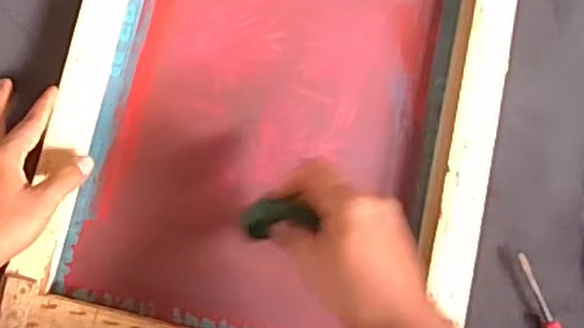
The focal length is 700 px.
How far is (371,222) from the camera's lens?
489 mm

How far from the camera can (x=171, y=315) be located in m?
0.606

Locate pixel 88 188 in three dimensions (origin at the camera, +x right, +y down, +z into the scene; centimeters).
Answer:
(-18.0, 2.3, 60.1)

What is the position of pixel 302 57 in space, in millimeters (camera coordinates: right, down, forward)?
(7, -97, 644)

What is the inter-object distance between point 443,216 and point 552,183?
11.0 centimetres

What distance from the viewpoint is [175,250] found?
61.5 centimetres

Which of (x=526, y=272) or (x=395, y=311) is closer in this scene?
(x=395, y=311)

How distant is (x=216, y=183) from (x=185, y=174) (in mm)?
28

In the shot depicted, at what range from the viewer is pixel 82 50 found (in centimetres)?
59.1

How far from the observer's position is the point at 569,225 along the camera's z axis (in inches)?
26.05

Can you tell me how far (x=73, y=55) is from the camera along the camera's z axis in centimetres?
58.5

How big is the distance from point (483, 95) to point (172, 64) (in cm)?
26.5

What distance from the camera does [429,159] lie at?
65.1cm

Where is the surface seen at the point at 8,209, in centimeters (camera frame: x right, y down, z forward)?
(-21.5, 3.6, 50.5)

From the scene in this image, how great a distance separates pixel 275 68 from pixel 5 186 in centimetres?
26.2

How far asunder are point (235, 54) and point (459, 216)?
0.233 meters

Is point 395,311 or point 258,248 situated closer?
point 395,311

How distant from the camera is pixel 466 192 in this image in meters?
0.620

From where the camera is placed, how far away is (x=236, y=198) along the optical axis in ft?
2.048

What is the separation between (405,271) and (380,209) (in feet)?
0.141
